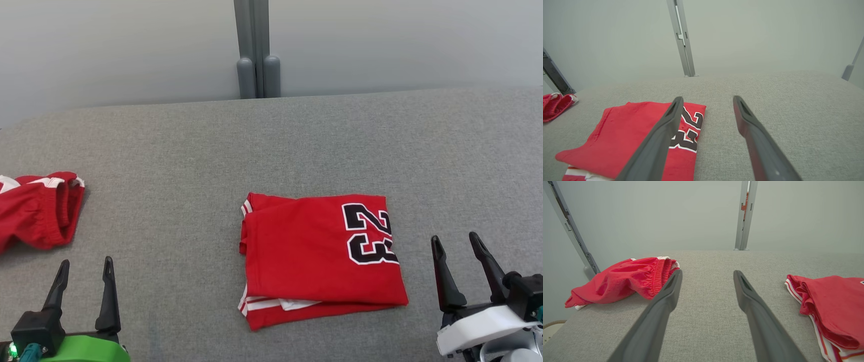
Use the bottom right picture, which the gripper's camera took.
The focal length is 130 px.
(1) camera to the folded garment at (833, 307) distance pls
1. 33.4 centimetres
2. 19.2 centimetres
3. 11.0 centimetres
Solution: 2. 19.2 centimetres
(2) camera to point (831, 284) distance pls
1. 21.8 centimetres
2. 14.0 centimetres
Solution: 1. 21.8 centimetres
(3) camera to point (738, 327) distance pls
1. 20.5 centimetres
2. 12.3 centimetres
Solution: 1. 20.5 centimetres
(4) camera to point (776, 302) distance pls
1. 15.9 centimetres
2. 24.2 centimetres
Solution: 2. 24.2 centimetres
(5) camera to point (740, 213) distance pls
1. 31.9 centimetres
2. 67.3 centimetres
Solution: 2. 67.3 centimetres
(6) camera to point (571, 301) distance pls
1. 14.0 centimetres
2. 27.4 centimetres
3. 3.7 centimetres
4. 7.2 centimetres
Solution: 2. 27.4 centimetres
